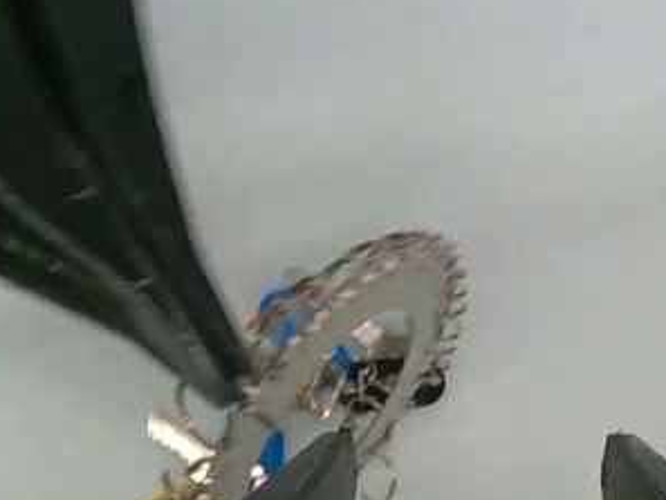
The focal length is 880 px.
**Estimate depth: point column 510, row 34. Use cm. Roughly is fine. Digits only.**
49

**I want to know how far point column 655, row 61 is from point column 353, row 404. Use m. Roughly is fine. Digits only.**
0.32

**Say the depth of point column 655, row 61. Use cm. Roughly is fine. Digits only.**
51

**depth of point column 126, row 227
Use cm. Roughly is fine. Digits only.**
21

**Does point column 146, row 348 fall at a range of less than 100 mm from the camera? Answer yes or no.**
no

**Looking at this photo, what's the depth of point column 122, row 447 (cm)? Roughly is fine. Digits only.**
35

